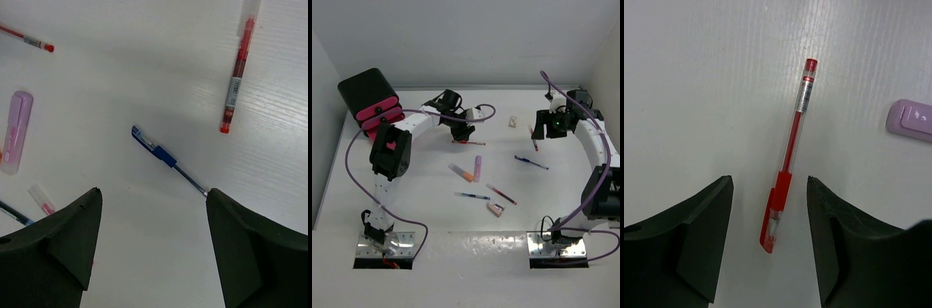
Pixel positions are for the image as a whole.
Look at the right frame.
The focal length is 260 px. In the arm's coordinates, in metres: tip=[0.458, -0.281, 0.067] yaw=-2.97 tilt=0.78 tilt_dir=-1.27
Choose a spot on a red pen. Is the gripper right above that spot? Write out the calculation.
Red pen: pixel (789, 149)
Where the gripper would land: (777, 170)
Gap right in the image ≈ 0.009 m
Gap up in the image ≈ 0.016 m
Image right, in the arm's axes = (cos(yaw), sin(yaw)) = (cos(-2.97), sin(-2.97)) = (-0.985, -0.171)
Image up, in the arm's axes = (-sin(yaw), cos(yaw)) = (0.171, -0.985)
Move = gap right × image right + gap up × image up = 0.009 × (-0.985, -0.171) + 0.016 × (0.171, -0.985) = (-0.006, -0.017) m
Goal = tip + move = (0.458, -0.281) + (-0.006, -0.017) = (0.452, -0.298) m
Length of the move = √((-0.006)² + (-0.017)²) = 0.018 m
Lined up (within 0.02 m)? 0.018 < 0.02, so yes
